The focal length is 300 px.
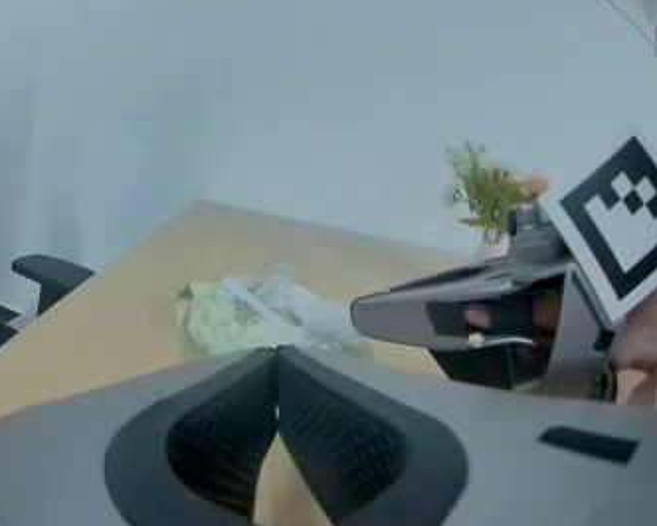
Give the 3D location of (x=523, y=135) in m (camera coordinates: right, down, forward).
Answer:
(0.748, -0.443, 0.981)

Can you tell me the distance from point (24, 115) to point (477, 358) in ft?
4.24

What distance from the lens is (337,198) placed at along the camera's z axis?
3.015 ft

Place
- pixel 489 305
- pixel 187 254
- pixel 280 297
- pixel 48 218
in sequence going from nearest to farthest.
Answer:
pixel 489 305
pixel 280 297
pixel 187 254
pixel 48 218

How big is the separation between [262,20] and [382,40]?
38.0 centimetres

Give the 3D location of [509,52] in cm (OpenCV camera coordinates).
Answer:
(69.7, -72.5, 86.2)

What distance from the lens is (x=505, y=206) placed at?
1.728 ft

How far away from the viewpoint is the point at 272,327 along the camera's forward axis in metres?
0.22

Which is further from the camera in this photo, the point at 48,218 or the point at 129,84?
the point at 48,218

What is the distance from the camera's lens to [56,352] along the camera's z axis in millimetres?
178

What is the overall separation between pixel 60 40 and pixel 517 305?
1248 millimetres

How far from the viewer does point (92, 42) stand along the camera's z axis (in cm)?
58.2

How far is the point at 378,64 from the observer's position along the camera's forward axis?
2.610 feet

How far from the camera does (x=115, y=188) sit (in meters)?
0.77

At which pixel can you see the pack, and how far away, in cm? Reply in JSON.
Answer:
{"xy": [232, 313], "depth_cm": 23.2}

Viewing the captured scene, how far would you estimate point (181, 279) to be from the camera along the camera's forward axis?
0.36m

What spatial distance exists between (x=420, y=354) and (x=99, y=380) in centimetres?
33.2

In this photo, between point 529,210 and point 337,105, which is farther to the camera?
point 337,105
